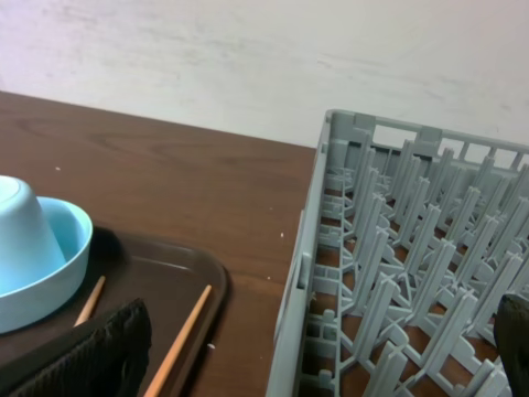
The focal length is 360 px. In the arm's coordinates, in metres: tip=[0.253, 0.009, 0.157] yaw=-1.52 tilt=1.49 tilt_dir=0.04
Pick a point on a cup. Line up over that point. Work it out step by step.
Cup: pixel (12, 248)
Going straight down, the gripper lands: below the image
Gap right in the image: about -0.189 m
Gap up in the image: about 0.121 m
Image right, in the arm's axes = (cos(yaw), sin(yaw)) = (cos(-1.52), sin(-1.52)) = (0.051, -0.999)
Image up, in the arm's axes = (-sin(yaw), cos(yaw)) = (0.999, 0.051)
Move = gap right * image right + gap up * image up = -0.189 * (0.051, -0.999) + 0.121 * (0.999, 0.051) = (0.111, 0.195) m
New position = tip + move = (0.253, 0.009) + (0.111, 0.195) = (0.364, 0.204) m
Length of the move = sqrt(0.111^2 + 0.195^2) = 0.224 m
Lined up before the move (within 0.02 m)? 0.224 >= 0.02, so no
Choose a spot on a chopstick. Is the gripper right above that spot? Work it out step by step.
Chopstick: pixel (166, 365)
Going straight down, the gripper lands: below the image
Gap right in the image: about -0.081 m
Gap up in the image: about 0.089 m
Image right, in the arm's axes = (cos(yaw), sin(yaw)) = (cos(-1.52), sin(-1.52)) = (0.051, -0.999)
Image up, in the arm's axes = (-sin(yaw), cos(yaw)) = (0.999, 0.051)
Move = gap right * image right + gap up * image up = -0.081 * (0.051, -0.999) + 0.089 * (0.999, 0.051) = (0.085, 0.085) m
New position = tip + move = (0.253, 0.009) + (0.085, 0.085) = (0.338, 0.094) m
Length of the move = sqrt(0.085^2 + 0.085^2) = 0.120 m
Lined up (within 0.02 m)? 0.120 >= 0.02, so no
